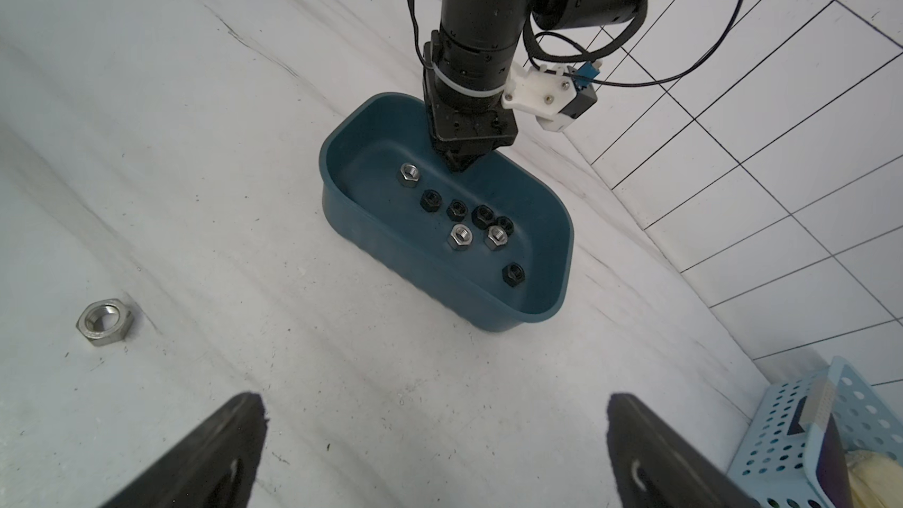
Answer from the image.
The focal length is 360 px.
To set a sponge in the same half of the image as the silver nut at pixel x=106, y=320, should the robot put it in the left or right half? left
Relative to the silver nut at pixel x=106, y=320, which way, right or left in the camera view, is the gripper's sideways misalignment? right
If the camera faces along -z, as in OpenGL, which would have the larger z coordinate, the black nut at pixel x=430, y=197 or the silver nut at pixel x=106, y=320? the silver nut
If an object at the centre and the pale blue perforated basket at pixel x=772, y=470 were listed from left to right, would the pale blue perforated basket at pixel x=772, y=470 be listed before or after the centre object? after
